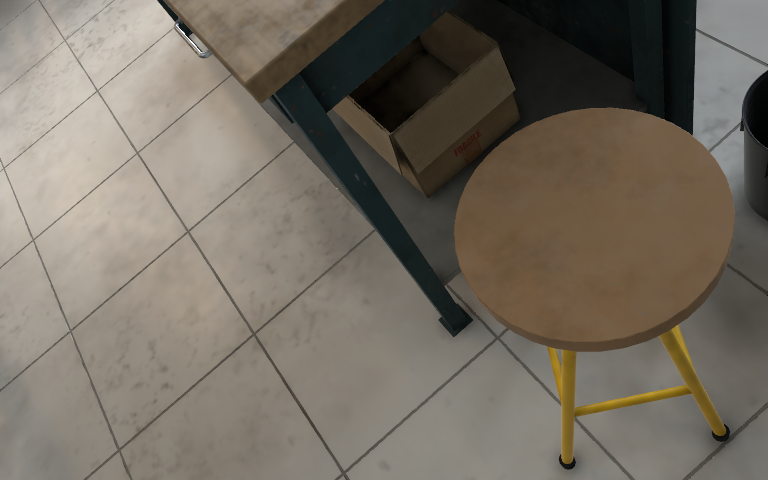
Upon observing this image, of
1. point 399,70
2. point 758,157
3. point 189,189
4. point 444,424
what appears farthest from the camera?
point 189,189

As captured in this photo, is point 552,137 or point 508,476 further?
point 508,476

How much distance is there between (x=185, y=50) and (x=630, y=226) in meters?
2.052

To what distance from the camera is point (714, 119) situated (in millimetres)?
1556

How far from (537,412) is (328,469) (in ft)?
1.563

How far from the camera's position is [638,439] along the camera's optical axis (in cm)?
129.3

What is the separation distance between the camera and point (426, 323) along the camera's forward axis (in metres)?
1.573

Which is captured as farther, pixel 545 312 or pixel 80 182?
pixel 80 182

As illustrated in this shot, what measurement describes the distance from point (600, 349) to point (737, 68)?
1154 millimetres

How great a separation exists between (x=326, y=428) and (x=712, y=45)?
1313mm

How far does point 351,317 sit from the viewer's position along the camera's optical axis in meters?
1.654

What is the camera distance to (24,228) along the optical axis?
228.9 cm

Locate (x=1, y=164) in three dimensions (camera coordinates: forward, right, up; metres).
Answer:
(2.526, -1.437, 0.284)

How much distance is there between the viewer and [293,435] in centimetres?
155.9

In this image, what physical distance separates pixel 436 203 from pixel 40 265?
55.46 inches

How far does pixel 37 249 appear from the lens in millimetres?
2214

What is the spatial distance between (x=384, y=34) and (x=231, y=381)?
3.493 ft

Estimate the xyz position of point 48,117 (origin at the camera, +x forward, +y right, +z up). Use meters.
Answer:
(2.561, -1.278, 0.467)

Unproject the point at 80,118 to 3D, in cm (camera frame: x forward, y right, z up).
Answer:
(248.1, -112.0, 44.9)

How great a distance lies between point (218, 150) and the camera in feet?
6.965

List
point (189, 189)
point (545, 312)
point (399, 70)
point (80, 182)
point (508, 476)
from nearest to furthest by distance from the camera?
1. point (545, 312)
2. point (508, 476)
3. point (399, 70)
4. point (189, 189)
5. point (80, 182)

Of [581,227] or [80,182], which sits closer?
[581,227]

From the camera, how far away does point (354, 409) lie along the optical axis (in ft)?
5.035
